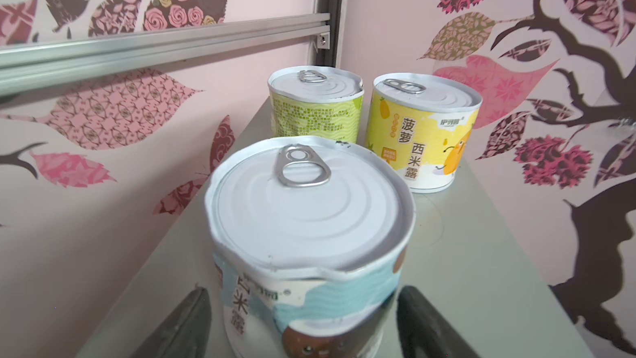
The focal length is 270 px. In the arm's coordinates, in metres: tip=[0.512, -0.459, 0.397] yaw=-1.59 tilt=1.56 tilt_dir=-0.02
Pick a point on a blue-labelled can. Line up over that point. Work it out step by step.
Blue-labelled can: pixel (307, 221)
Going straight down, the gripper lands at: (298, 306)
Gap right in the image: about 0.003 m
Gap up in the image: about 0.008 m
Image right, in the arm's axes = (cos(yaw), sin(yaw)) = (cos(-1.59), sin(-1.59)) = (-0.019, -1.000)
Image up, in the arm's axes = (-sin(yaw), cos(yaw)) = (1.000, -0.019)
Move = gap right * image right + gap up * image up = 0.003 * (-0.019, -1.000) + 0.008 * (1.000, -0.019) = (0.008, -0.003) m
New position = tip + move = (0.512, -0.459) + (0.008, -0.003) = (0.520, -0.462) m
Distance to move = sqrt(0.008^2 + (-0.003)^2) = 0.009 m
Lined up already (within 0.02 m)? 0.009 < 0.02, so yes
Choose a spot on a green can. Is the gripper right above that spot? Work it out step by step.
Green can: pixel (313, 106)
Going straight down, the gripper lands at: (298, 306)
Gap right in the image: about 0.011 m
Gap up in the image: about 0.111 m
Image right, in the arm's axes = (cos(yaw), sin(yaw)) = (cos(-1.59), sin(-1.59)) = (-0.019, -1.000)
Image up, in the arm's axes = (-sin(yaw), cos(yaw)) = (1.000, -0.019)
Move = gap right * image right + gap up * image up = 0.011 * (-0.019, -1.000) + 0.111 * (1.000, -0.019) = (0.111, -0.013) m
New position = tip + move = (0.512, -0.459) + (0.111, -0.013) = (0.623, -0.472) m
Distance to move = sqrt(0.111^2 + (-0.013)^2) = 0.112 m
Lined up (within 0.02 m)? 0.112 >= 0.02, so no
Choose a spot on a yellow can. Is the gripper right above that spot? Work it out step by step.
Yellow can: pixel (423, 133)
Going straight down, the gripper lands at: (298, 306)
Gap right in the image: about 0.083 m
Gap up in the image: about 0.103 m
Image right, in the arm's axes = (cos(yaw), sin(yaw)) = (cos(-1.59), sin(-1.59)) = (-0.019, -1.000)
Image up, in the arm's axes = (-sin(yaw), cos(yaw)) = (1.000, -0.019)
Move = gap right * image right + gap up * image up = 0.083 * (-0.019, -1.000) + 0.103 * (1.000, -0.019) = (0.101, -0.085) m
New position = tip + move = (0.512, -0.459) + (0.101, -0.085) = (0.613, -0.544) m
Distance to move = sqrt(0.101^2 + (-0.085)^2) = 0.132 m
Lined up (within 0.02 m)? 0.132 >= 0.02, so no
